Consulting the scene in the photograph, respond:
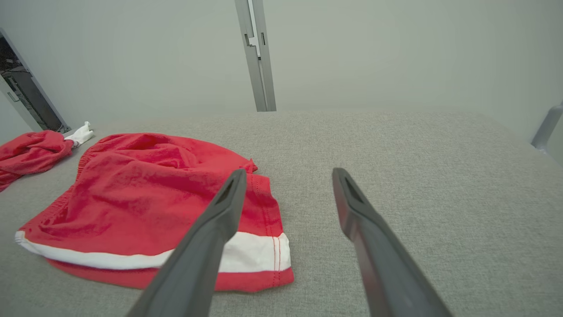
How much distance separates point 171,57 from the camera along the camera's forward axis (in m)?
0.754

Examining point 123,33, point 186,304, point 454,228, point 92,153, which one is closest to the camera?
point 186,304

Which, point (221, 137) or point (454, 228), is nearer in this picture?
point (454, 228)

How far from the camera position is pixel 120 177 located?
0.847 ft

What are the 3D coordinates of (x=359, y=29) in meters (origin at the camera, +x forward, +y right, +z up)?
(0.627, 0.225, 0.371)

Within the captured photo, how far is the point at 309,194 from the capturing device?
0.873ft

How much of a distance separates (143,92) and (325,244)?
3.067 feet

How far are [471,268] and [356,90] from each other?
0.641m

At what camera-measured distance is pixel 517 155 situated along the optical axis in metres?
0.297

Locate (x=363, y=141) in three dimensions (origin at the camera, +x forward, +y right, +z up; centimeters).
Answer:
(34.7, 13.1, 2.4)

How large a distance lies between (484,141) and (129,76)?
1062 millimetres

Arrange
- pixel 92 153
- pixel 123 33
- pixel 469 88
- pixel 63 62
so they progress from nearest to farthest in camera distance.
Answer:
pixel 92 153 < pixel 469 88 < pixel 123 33 < pixel 63 62

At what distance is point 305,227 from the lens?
23.2cm

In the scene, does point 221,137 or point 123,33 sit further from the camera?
point 123,33

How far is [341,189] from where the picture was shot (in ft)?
0.307

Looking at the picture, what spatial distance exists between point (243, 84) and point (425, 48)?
22.92 inches

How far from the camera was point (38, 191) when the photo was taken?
34.0 cm

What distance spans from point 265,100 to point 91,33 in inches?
26.03

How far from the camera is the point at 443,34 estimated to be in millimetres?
601

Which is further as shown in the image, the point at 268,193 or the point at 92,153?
the point at 92,153

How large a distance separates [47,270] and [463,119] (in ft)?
2.162

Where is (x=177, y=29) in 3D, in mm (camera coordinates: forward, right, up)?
(700, -343, 417)

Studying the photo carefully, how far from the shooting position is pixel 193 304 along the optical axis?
0.183 ft
